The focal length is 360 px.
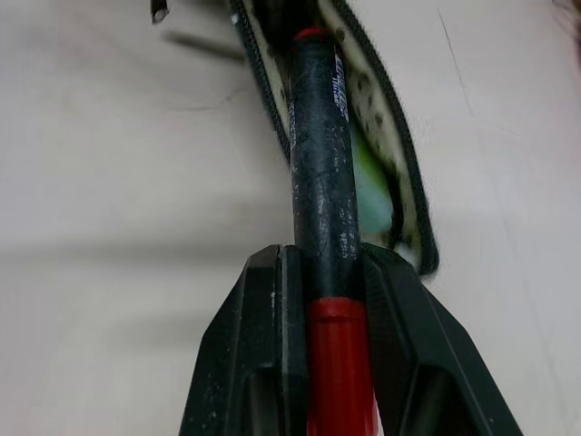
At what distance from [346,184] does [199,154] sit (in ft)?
0.353

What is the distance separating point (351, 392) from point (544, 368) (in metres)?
0.251

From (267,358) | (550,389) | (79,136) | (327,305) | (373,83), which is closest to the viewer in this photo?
(267,358)

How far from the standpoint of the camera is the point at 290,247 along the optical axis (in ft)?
0.291

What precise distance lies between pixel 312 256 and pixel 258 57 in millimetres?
80

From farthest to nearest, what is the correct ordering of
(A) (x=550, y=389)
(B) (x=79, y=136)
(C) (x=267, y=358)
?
(A) (x=550, y=389) → (B) (x=79, y=136) → (C) (x=267, y=358)

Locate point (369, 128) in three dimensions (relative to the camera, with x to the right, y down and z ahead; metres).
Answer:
(0.029, -0.031, 0.126)

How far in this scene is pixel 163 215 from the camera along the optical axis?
0.555 ft

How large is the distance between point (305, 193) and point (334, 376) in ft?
0.151

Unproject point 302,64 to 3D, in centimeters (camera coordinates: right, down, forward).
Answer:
(0.5, -4.7, 11.1)

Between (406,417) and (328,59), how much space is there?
98 mm

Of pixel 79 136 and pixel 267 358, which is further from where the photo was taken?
pixel 79 136

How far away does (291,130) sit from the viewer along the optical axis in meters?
0.110

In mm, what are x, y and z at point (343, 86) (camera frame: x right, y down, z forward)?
(18, -41, 113)

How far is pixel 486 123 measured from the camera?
0.294m

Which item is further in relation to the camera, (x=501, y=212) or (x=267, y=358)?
(x=501, y=212)

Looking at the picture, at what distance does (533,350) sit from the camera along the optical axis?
249mm

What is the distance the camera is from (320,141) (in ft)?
0.335

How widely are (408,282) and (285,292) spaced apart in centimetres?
2.5

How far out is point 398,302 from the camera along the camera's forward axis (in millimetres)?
67

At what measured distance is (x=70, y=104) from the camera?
6.54 inches

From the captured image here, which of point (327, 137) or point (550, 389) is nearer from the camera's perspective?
point (327, 137)

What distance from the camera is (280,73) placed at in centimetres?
13.0
